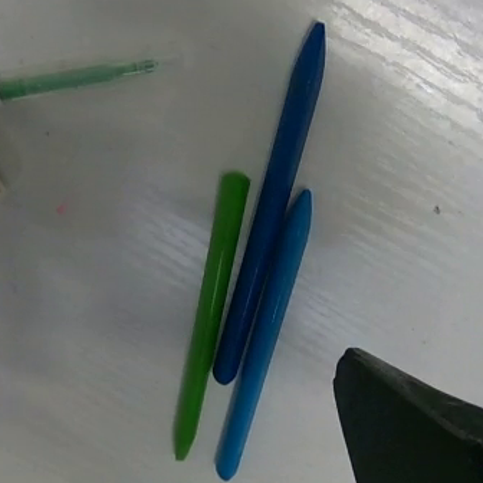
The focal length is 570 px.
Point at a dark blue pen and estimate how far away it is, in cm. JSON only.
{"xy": [305, 81], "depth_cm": 15.0}
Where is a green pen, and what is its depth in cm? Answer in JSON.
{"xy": [236, 183], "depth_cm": 16.8}
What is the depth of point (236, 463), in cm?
21.6
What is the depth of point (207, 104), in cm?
15.9
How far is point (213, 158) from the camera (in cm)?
16.6
